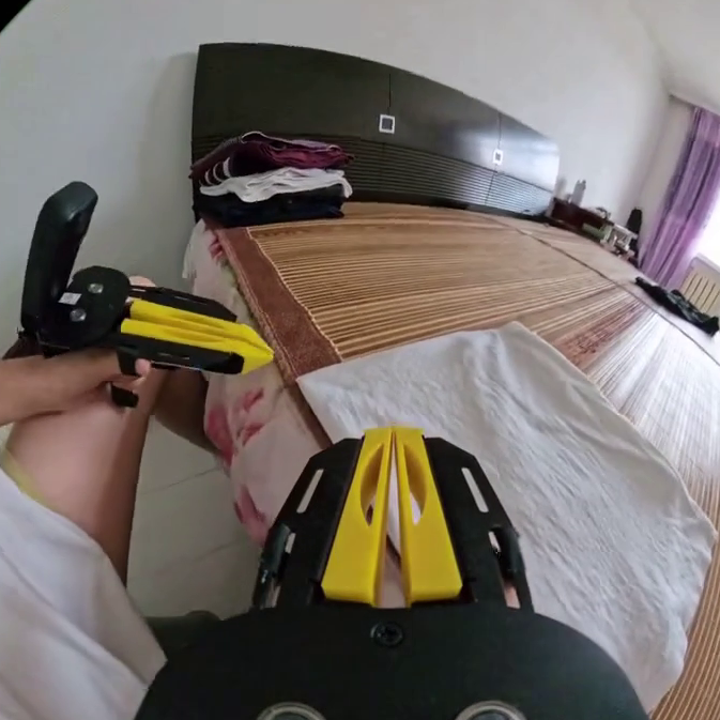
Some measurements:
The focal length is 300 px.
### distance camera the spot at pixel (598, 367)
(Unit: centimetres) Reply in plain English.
The camera is separated from the spot at pixel (598, 367) by 43.4 centimetres.

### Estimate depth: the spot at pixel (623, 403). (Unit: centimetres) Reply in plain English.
Measured from the camera, the spot at pixel (623, 403) is 36.6 centimetres away.

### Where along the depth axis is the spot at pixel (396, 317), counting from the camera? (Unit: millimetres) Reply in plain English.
Measured from the camera, the spot at pixel (396, 317) is 467 millimetres away.

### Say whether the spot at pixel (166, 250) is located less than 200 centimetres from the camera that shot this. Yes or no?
Yes.

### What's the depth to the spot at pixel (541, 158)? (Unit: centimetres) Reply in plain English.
Looking through the camera, the spot at pixel (541, 158) is about 186.1 centimetres away.

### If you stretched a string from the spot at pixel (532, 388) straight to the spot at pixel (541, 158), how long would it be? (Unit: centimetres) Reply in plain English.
A straight line from the spot at pixel (532, 388) to the spot at pixel (541, 158) would be 257.3 centimetres long.

